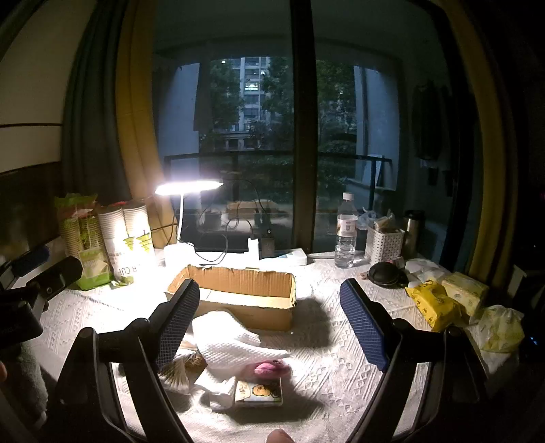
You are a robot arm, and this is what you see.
point x=379, y=166 observed depth:
73 cm
point x=156, y=76 observed depth:
58 cm
point x=192, y=354 observed depth:
26 cm
point x=218, y=122 observed depth:
67 cm
point x=325, y=286 observed depth:
51 cm
point x=245, y=71 observed depth:
61 cm
viewer distance to point x=214, y=371:
25 cm
Euclidean point x=245, y=71–point x=218, y=122:
22 cm
